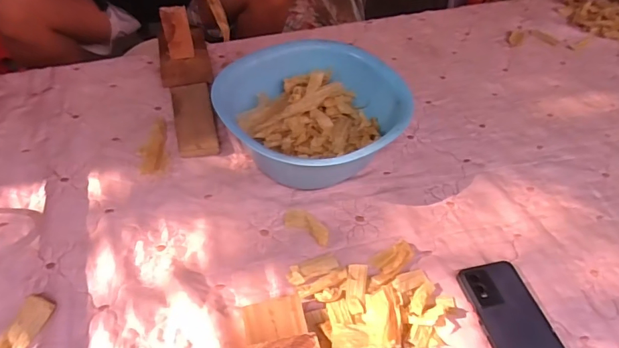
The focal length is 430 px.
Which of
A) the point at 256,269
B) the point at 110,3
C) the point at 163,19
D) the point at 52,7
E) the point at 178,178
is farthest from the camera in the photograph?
the point at 110,3

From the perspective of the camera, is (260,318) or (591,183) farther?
(591,183)

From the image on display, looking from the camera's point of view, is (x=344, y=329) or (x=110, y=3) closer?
(x=344, y=329)

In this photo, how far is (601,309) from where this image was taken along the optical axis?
0.532m

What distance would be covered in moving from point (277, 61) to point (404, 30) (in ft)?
1.225

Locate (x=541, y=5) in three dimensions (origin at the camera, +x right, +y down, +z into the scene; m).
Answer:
(0.558, -0.407, 1.038)

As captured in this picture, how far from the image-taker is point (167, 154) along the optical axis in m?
0.662

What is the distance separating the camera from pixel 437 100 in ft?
2.564

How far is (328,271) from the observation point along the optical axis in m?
0.542

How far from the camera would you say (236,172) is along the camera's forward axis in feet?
2.130

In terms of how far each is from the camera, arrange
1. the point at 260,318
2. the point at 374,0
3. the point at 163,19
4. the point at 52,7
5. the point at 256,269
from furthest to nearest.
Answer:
1. the point at 374,0
2. the point at 52,7
3. the point at 163,19
4. the point at 256,269
5. the point at 260,318

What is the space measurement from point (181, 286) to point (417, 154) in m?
0.406

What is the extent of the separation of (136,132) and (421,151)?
0.461m

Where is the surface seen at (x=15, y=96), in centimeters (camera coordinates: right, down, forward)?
(-50.8, -13.5, 74.5)

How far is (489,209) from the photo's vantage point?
628mm

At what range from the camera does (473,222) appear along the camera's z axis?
61.4 centimetres

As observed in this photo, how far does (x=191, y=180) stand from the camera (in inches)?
25.02

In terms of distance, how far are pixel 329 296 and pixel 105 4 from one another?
883 mm

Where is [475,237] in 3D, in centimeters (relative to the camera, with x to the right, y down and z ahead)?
(22.9, 8.7, 59.5)

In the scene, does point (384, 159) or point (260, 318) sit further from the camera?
point (384, 159)

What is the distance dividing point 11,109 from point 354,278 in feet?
2.075

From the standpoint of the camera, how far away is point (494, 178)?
26.16 inches

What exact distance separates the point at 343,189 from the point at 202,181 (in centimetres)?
20.7
